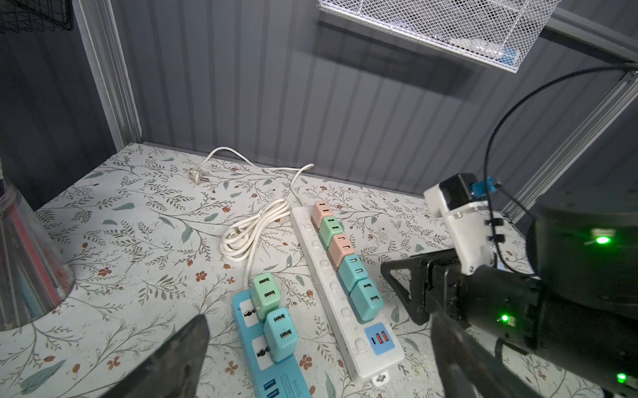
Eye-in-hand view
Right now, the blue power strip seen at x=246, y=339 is 231 mm from the gripper tips.
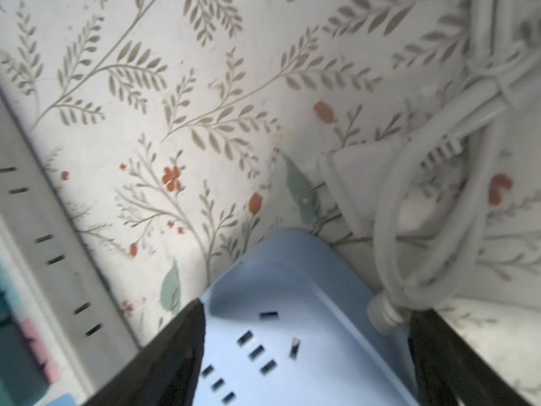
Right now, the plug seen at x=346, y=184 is 47 mm from the gripper tips.
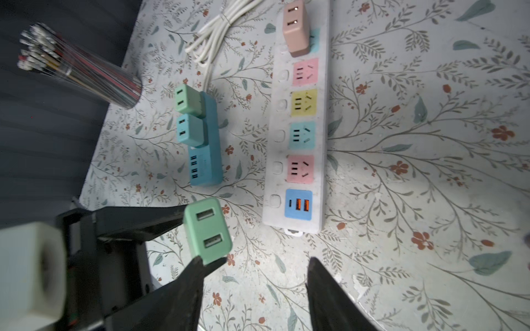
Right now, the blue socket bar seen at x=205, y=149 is 247 mm from the gripper tips.
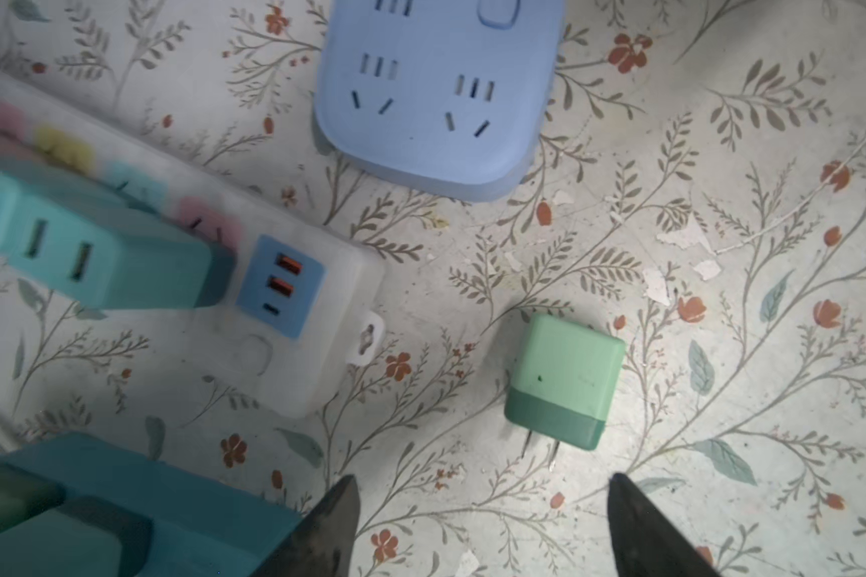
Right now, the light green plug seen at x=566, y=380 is 61 mm from the gripper tips.
